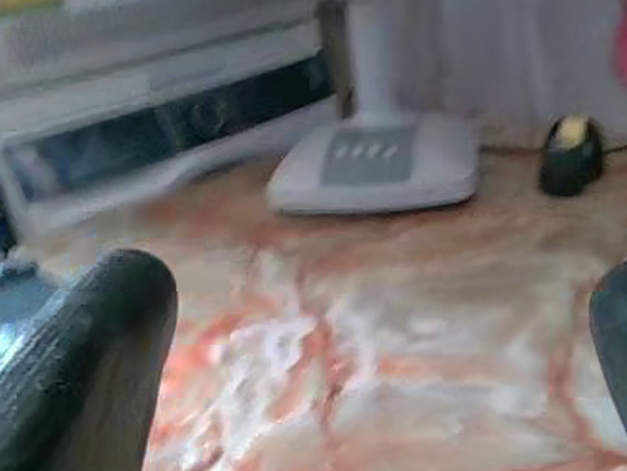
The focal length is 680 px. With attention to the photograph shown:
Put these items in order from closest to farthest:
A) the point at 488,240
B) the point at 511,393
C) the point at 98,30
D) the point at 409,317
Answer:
1. the point at 511,393
2. the point at 409,317
3. the point at 488,240
4. the point at 98,30

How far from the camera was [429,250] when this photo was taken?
627 millimetres

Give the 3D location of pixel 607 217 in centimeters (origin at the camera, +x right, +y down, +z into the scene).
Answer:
(28.4, -1.8, 63.8)

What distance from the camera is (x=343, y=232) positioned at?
0.698 m

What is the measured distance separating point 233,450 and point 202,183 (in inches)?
20.79

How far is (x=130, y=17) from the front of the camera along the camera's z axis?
918 mm

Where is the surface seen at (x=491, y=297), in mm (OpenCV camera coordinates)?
(143, 49, 537)

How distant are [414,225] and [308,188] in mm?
123

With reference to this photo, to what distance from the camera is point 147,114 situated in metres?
0.964

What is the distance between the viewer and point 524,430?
396mm

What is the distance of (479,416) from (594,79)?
2.136 feet

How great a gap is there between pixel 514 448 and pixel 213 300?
0.305 m

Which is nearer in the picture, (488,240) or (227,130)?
(488,240)

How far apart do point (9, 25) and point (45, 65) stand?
0.062 m

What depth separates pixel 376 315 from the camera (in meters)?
0.536

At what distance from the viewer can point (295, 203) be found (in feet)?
2.416

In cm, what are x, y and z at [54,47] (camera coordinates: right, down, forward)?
(-32.7, -23.7, 87.2)

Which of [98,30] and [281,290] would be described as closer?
[281,290]

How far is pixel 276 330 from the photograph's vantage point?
540 mm

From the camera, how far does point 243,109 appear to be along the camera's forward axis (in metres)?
1.055

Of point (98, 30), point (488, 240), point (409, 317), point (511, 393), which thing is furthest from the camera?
point (98, 30)

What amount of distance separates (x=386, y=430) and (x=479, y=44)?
0.717m

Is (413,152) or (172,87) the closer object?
(413,152)
